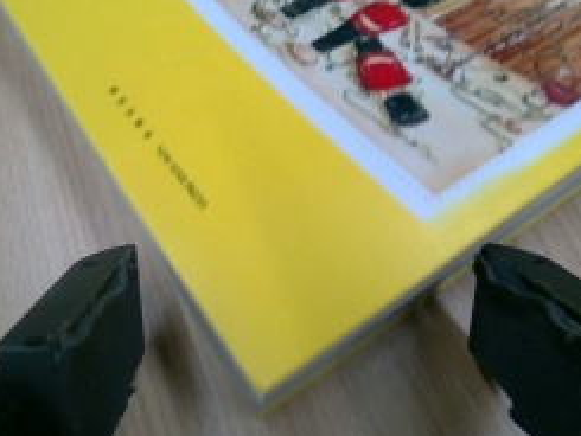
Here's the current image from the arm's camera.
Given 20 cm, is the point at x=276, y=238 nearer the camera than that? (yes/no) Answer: yes
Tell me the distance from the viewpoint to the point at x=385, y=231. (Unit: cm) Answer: 8.4 cm.
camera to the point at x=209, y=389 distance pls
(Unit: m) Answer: The camera is 0.096 m from the point at x=209, y=389.
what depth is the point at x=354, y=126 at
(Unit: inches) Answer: Roughly 3.8 in from the viewpoint.
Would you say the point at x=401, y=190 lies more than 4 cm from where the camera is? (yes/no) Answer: yes
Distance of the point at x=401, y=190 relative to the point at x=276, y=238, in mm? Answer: Just about 24 mm.
